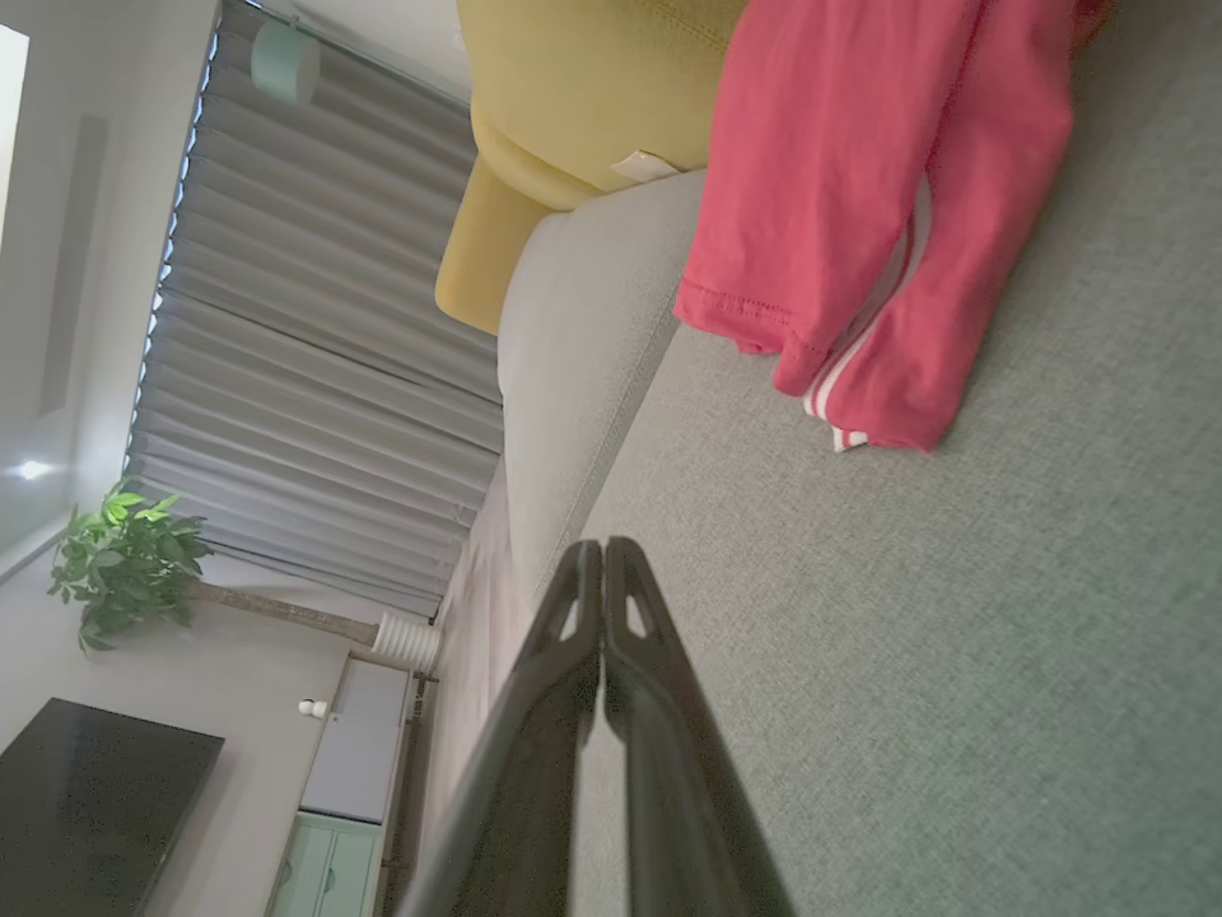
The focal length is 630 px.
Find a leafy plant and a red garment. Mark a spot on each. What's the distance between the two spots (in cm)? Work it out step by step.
Leafy plant: at (134, 549), depth ~ 305.2 cm
Red garment: at (881, 91), depth ~ 17.8 cm
Gap across the image ~ 239.0 cm
Depth gap = 305.2 - 17.8 = 287.4 cm
Distance = sqrt(gap across the image**2 + depth gap**2) = sqrt(239.0**2 + 287.4**2) = 373.8 cm
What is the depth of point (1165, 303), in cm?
13.2
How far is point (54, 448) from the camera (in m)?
3.378
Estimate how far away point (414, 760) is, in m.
3.078
